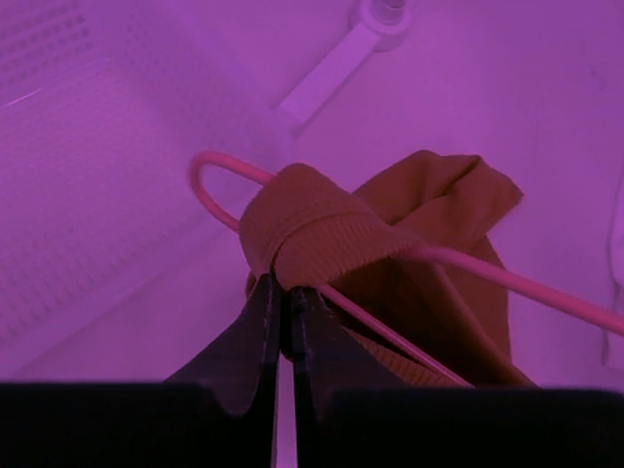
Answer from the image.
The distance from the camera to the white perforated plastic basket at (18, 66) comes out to 44.4 cm.
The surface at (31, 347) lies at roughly 30.5 cm from the camera.
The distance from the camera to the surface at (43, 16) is 43.0 cm.
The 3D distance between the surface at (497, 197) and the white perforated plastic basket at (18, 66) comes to 43.9 cm.
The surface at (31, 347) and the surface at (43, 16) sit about 27.9 cm from each other.
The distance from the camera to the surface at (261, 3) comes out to 56.0 cm.
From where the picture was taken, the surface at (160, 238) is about 44.4 cm away.
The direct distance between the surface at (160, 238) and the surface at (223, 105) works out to 12.1 cm.
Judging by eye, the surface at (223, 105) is 41.4 cm from the camera.
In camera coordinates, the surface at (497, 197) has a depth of 51.3 cm.
